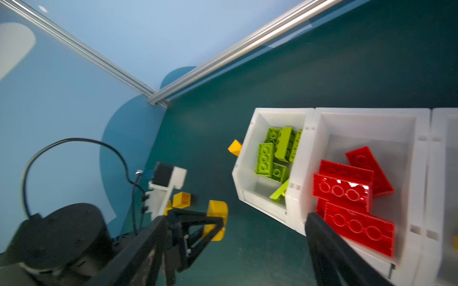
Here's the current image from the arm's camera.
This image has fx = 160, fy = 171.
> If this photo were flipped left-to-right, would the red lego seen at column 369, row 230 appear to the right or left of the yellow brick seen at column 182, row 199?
Left.
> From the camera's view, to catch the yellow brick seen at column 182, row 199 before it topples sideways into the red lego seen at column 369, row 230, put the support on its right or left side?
Right.
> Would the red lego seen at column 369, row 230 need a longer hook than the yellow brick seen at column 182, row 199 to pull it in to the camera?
No.
